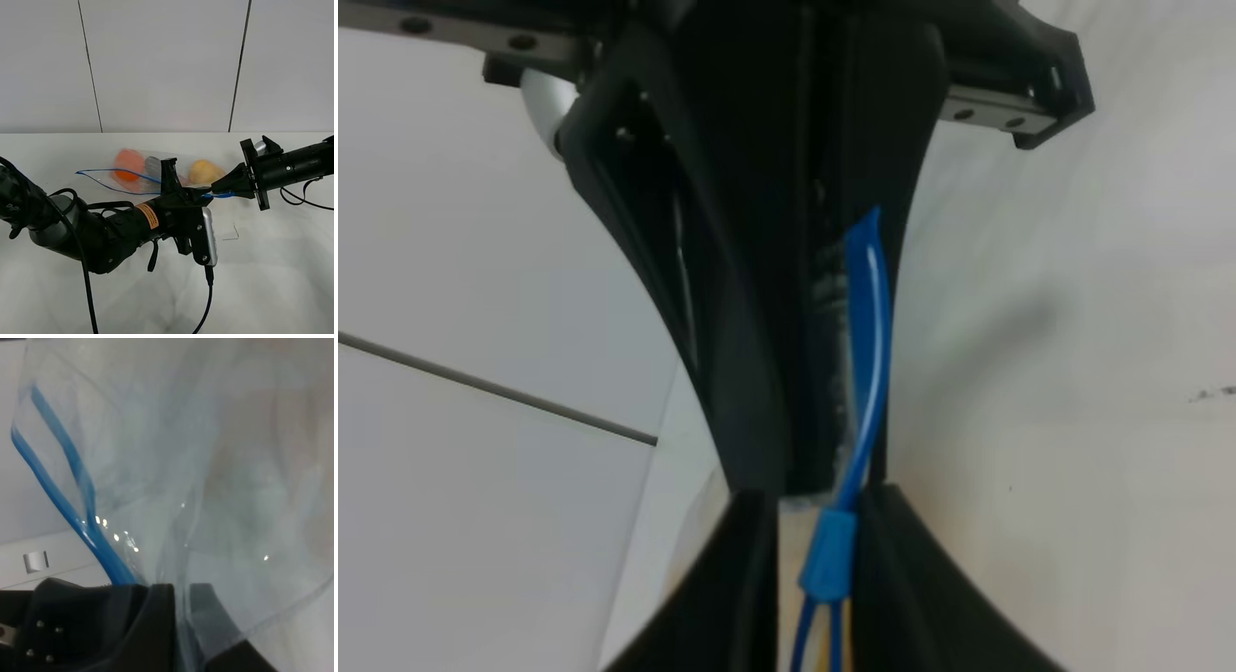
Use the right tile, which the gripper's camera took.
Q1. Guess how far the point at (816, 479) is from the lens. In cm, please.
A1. 11.1 centimeters or so.

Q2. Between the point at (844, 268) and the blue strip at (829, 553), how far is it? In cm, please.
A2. That's roughly 3.6 centimeters.

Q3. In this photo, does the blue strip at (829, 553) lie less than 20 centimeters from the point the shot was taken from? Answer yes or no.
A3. Yes.

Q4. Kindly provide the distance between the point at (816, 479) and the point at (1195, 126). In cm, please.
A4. About 16.0 centimeters, straight-line.

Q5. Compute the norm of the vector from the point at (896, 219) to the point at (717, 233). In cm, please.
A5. I'd say 2.6 centimeters.

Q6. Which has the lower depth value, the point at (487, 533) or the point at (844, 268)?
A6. The point at (844, 268) is the nearer one.

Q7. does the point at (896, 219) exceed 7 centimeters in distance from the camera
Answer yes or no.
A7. Yes.

